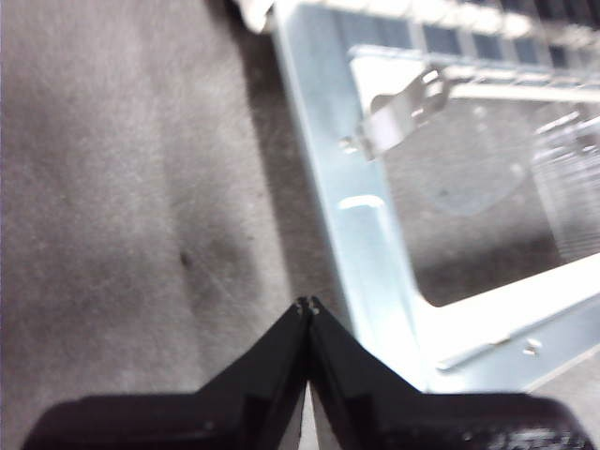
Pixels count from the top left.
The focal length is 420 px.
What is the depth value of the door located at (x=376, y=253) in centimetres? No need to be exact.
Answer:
15
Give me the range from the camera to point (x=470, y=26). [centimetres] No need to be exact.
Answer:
23
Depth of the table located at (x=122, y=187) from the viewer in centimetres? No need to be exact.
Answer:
16
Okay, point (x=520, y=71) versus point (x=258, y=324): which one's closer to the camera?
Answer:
point (x=258, y=324)
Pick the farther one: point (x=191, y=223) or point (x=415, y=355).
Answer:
point (x=191, y=223)
